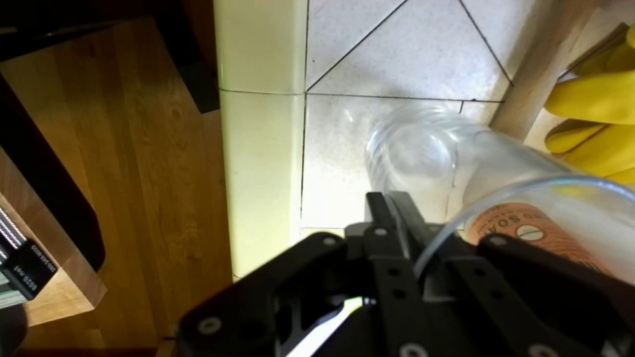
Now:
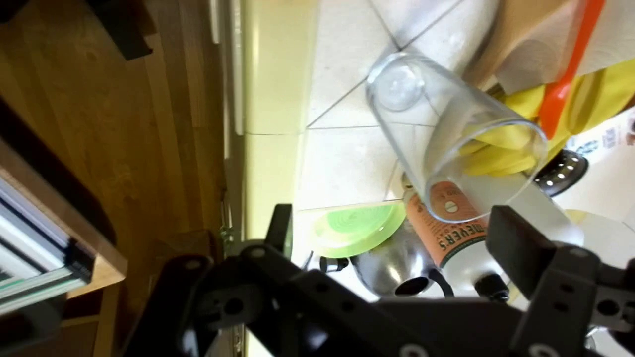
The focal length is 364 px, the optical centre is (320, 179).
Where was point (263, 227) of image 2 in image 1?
[252, 249]
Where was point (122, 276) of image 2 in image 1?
[91, 305]
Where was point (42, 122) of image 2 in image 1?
[127, 173]
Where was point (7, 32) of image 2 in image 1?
[111, 91]
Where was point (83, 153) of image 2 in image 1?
[156, 206]
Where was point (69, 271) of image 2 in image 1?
[5, 278]
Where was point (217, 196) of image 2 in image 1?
hidden
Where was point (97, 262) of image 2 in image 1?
[58, 277]
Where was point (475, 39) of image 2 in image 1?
out of view
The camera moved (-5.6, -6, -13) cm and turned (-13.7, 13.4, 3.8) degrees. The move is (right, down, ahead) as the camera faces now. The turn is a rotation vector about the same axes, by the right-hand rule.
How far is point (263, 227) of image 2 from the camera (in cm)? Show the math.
Match in image 1: (252, 249)
Lens distortion: small
Corrected for the turn = (252, 249) rotated by (13.7, -13.4, -3.8) degrees = (162, 170)
Disparity in x = 162 - 263 = -101 px
Pixels from centre = 162 - 320 = -158 px
Depth = (focal length * move right - pixels from centre * move ahead) / disparity = (364 * (-5.6) - (-158) * (-13)) / (-101) = (-2038.4 - 2054) / (-101) = -4092.4 / (-101) = 40.5 cm
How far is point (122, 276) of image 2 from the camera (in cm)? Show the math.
Match in image 1: (91, 305)
Lens distortion: small
Corrected for the turn = (91, 305) rotated by (13.7, -13.4, -3.8) degrees = (-22, 247)
Disparity in x = -22 - 122 = -144 px
Pixels from centre = -22 - 320 = -342 px
Depth = (focal length * move right - pixels from centre * move ahead) / disparity = (364 * (-5.6) - (-342) * (-13)) / (-144) = (-2038.4 - 4446) / (-144) = -6484.4 / (-144) = 45.0 cm
